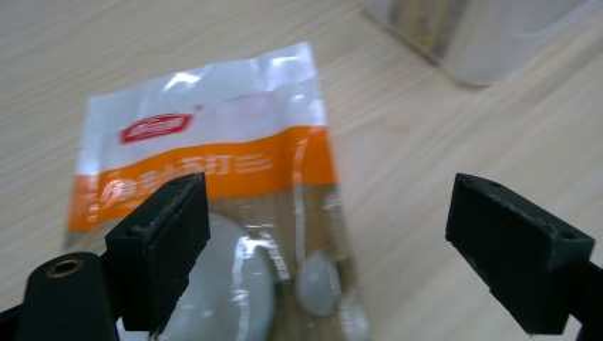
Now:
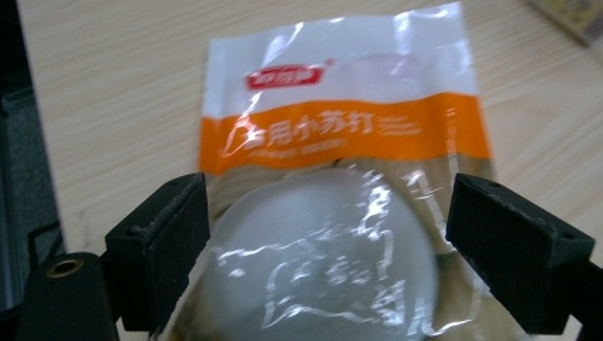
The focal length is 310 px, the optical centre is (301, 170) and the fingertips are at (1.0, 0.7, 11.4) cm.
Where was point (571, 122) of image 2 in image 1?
[422, 136]
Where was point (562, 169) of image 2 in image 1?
[412, 181]
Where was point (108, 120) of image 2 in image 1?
out of view
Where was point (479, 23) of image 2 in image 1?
[346, 52]
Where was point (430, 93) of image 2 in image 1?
[283, 127]
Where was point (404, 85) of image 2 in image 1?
[262, 123]
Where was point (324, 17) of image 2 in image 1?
[196, 66]
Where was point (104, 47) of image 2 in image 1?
out of view
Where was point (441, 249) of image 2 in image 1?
[278, 278]
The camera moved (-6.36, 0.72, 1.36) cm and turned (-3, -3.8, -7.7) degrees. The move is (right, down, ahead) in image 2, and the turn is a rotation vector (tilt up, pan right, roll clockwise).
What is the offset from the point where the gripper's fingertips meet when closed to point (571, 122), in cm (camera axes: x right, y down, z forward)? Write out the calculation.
In image 1: (422, 136)
Lens distortion: small
Corrected for the turn = (422, 136) rotated by (3, 3.8, 7.7) degrees = (452, 137)
Parallax in x = 452 - 571 = -119 px
Pixels from centre = 452 - 301 = 151 px
Depth = (focal length × move right - pixels from centre × move ahead) / parallax = (310 × (-6.36) - 151 × 1.36) / (-119) = (-1971.6 - 205.36) / (-119) = -2176.96 / (-119) = 18.3 cm
Right of the camera ≈ 16.1 cm
Down from the camera ≈ -2.9 cm
Offset = (right, down, depth) - fingertips = (16.1, -2.9, 18.3) - (1.0, 0.7, 11.4) = (15.1, -3.6, 6.9) cm
If I closed now, would that point be between the fingertips? no
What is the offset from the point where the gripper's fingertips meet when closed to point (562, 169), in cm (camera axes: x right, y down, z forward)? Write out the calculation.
In image 1: (412, 181)
Lens distortion: small
Corrected for the turn = (412, 181) rotated by (3, 3.8, 7.7) degrees = (434, 181)
Parallax in x = 434 - 562 = -128 px
Pixels from centre = 434 - 301 = 133 px
Depth = (focal length × move right - pixels from centre × move ahead) / parallax = (310 × (-6.36) - 133 × 1.36) / (-128) = (-1971.6 - 180.88) / (-128) = -2152.48 / (-128) = 16.8 cm
Right of the camera ≈ 14.3 cm
Down from the camera ≈ -0.1 cm
Offset = (right, down, depth) - fingertips = (14.3, -0.1, 16.8) - (1.0, 0.7, 11.4) = (13.3, -0.8, 5.4) cm
If I closed now, would that point be between the fingertips? no
